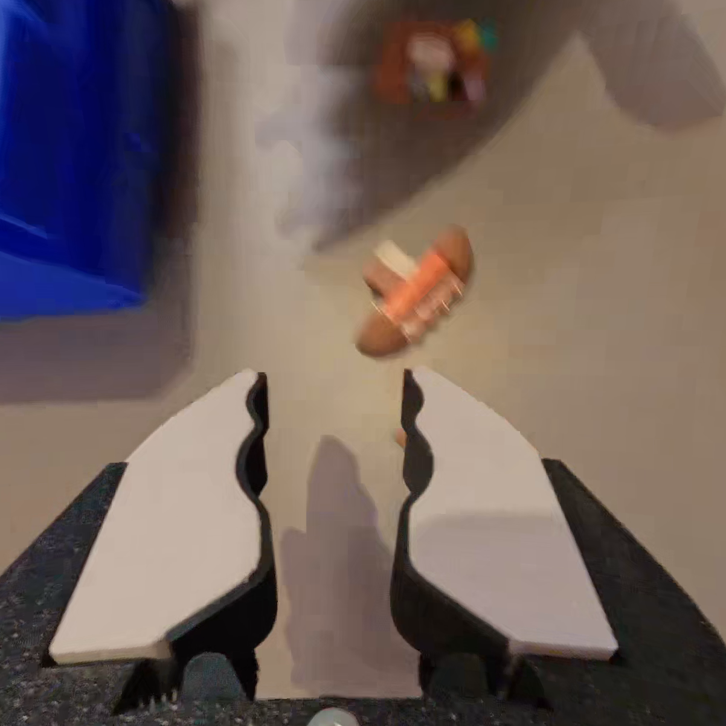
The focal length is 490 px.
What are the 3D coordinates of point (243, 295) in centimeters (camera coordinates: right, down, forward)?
(-5.5, -2.9, 22.2)

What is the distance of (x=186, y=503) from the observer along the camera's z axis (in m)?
0.080

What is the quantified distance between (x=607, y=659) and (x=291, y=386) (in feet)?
0.537

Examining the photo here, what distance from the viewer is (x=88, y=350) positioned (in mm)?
228

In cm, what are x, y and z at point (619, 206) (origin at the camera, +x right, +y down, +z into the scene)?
(10.1, -6.0, 20.5)

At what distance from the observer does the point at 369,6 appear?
24.6cm

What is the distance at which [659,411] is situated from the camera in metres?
0.185

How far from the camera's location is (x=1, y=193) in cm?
13.3

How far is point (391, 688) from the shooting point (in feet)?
0.574

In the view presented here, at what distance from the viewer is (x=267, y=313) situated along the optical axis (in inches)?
8.58

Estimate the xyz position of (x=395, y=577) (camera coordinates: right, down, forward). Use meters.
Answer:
(0.005, 0.035, 0.075)

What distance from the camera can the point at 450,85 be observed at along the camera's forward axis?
0.739ft

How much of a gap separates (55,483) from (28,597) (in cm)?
18.1

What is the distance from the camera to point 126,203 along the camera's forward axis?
0.193m
